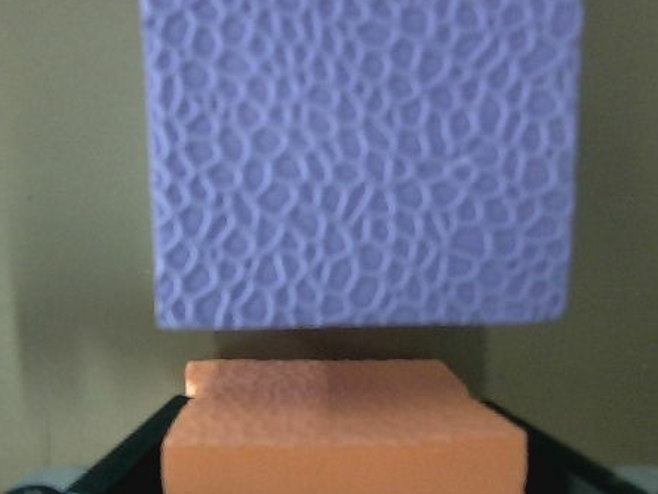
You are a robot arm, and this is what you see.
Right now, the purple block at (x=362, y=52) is 9.1 centimeters from the gripper tips.
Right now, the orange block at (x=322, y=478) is 5.0 centimeters from the gripper tips.
